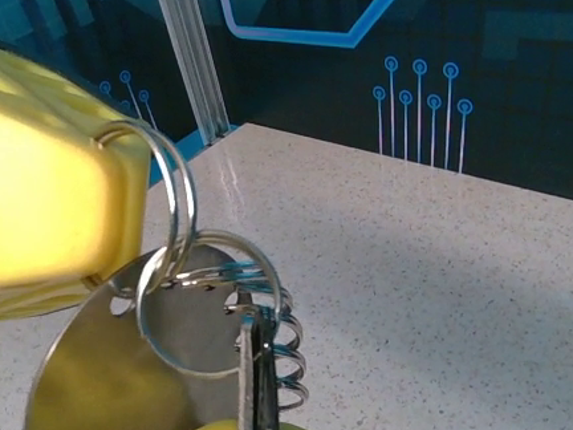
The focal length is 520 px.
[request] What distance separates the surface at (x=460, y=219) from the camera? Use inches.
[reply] Approx. 22.8 in.
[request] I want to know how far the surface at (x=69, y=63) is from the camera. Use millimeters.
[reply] Approx. 700 mm.
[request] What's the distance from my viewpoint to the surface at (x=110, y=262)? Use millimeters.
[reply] Approx. 68 mm.
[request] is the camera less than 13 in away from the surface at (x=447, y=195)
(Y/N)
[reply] N.
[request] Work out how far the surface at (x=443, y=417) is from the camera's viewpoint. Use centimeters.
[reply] Approx. 39.4 cm.
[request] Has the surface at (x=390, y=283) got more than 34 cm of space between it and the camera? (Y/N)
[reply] Y.
